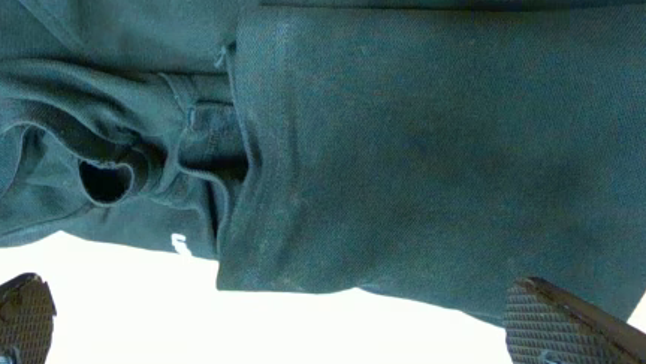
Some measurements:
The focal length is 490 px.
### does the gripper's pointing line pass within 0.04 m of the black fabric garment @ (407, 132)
no

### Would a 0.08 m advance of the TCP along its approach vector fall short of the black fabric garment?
yes

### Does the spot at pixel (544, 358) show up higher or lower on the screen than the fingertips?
lower

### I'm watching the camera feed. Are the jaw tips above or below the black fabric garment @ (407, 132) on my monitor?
below

